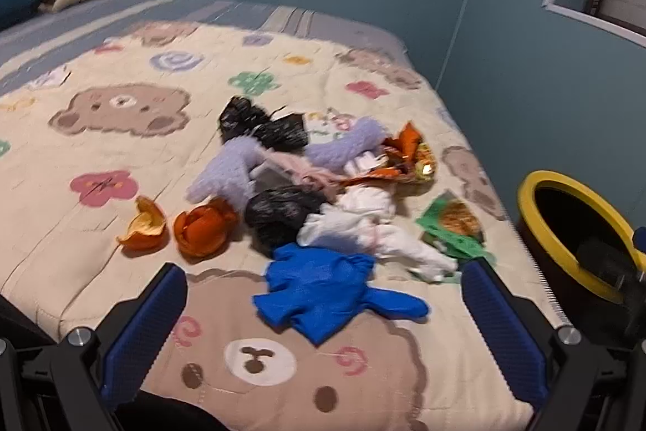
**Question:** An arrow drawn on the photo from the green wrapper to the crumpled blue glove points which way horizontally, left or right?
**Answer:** Left

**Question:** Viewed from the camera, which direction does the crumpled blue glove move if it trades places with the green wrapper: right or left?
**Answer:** Right

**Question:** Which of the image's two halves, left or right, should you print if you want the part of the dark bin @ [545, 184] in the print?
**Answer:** Right

